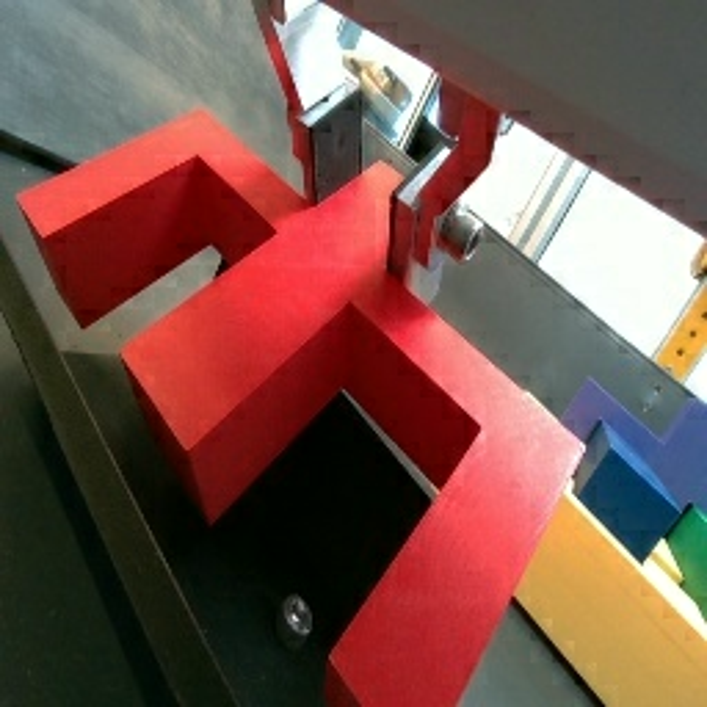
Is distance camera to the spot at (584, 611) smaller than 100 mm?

no

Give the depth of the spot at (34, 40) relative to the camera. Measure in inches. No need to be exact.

Around 10 in.

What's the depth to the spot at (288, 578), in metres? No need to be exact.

Maybe 0.13 m.

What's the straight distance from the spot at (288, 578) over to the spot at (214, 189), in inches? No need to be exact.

I'd say 4 in.

